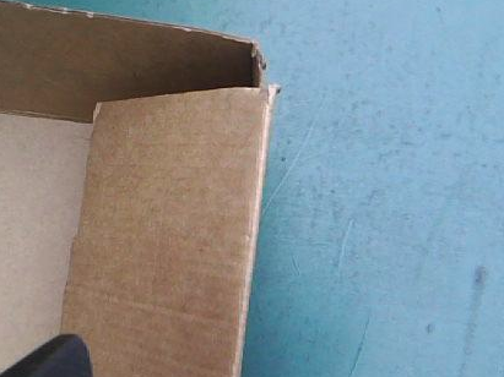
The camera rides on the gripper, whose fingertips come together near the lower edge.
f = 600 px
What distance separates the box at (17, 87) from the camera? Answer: about 27.8 cm
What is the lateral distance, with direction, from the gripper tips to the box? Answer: left 12.5 cm
